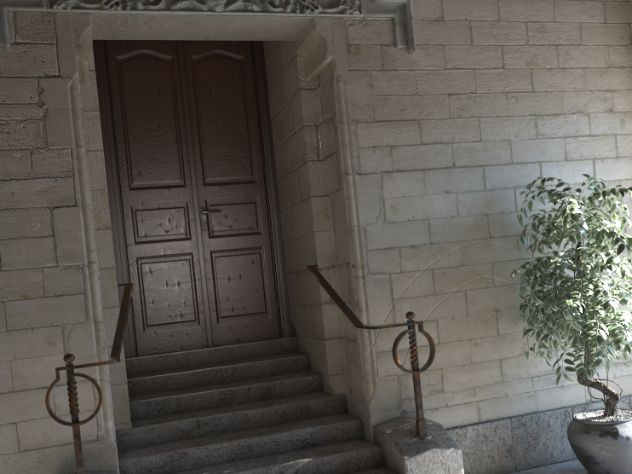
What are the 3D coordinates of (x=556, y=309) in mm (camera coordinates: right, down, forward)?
(1183, 353, 3636)

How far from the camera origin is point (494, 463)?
4.06m

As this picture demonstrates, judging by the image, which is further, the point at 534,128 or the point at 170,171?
the point at 170,171

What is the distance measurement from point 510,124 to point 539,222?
26.7 inches

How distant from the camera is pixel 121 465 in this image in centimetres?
367

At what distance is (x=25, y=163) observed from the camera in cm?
354

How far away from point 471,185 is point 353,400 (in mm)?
1362

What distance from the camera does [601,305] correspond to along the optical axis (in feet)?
12.1

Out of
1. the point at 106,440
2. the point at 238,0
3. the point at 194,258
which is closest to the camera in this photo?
the point at 106,440

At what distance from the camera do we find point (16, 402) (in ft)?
11.3

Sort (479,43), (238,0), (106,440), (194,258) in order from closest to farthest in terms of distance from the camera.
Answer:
(106,440) < (238,0) < (479,43) < (194,258)

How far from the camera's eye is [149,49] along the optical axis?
4923 millimetres

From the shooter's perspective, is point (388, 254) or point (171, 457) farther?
point (388, 254)

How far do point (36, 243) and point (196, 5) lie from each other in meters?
1.37

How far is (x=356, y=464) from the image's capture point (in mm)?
3737

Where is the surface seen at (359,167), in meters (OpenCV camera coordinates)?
(0.23, -0.36, 3.98)

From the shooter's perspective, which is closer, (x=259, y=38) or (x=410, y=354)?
(x=410, y=354)

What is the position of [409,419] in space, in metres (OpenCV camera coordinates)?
(0.49, 0.95, 3.88)

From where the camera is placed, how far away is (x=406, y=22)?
161 inches

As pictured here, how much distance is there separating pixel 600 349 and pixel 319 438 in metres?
1.55

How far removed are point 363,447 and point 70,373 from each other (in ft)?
4.88

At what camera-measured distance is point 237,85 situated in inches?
199

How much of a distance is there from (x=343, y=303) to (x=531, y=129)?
4.87 ft
